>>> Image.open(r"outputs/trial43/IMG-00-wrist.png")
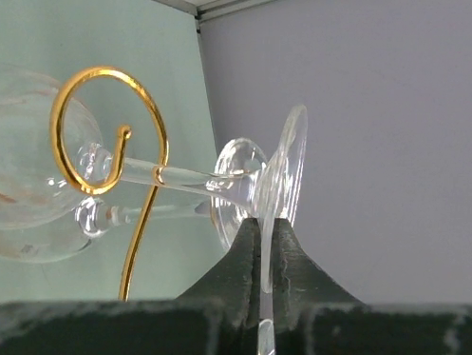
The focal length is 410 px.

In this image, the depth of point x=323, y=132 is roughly 0.851 meters.
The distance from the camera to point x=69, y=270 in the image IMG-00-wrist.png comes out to 0.540 meters.
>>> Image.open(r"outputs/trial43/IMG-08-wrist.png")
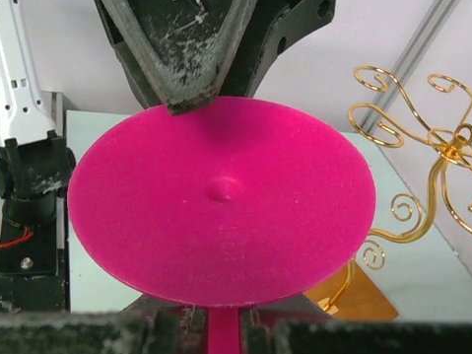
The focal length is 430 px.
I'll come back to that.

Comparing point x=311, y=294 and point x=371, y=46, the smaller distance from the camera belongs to point x=311, y=294.
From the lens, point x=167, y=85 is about 0.106 meters away.
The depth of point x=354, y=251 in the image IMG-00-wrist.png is 0.860 meters.
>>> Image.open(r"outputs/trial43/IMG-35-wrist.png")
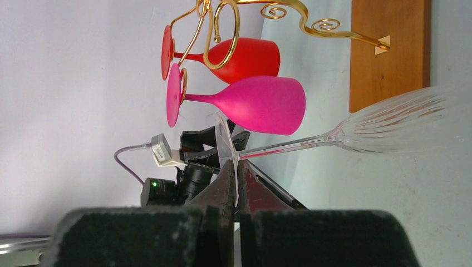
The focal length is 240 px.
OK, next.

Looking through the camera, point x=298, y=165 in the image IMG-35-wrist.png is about 0.579 meters away.
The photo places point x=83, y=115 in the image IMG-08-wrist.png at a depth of 0.786 meters.
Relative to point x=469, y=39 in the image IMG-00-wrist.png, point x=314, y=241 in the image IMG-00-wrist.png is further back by 0.202 meters.
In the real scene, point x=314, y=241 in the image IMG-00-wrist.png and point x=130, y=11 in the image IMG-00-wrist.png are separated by 0.583 meters, point to point.
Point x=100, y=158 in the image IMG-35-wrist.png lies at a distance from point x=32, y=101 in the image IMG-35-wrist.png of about 0.226 meters.
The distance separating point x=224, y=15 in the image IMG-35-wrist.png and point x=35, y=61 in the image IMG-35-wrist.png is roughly 0.526 meters.
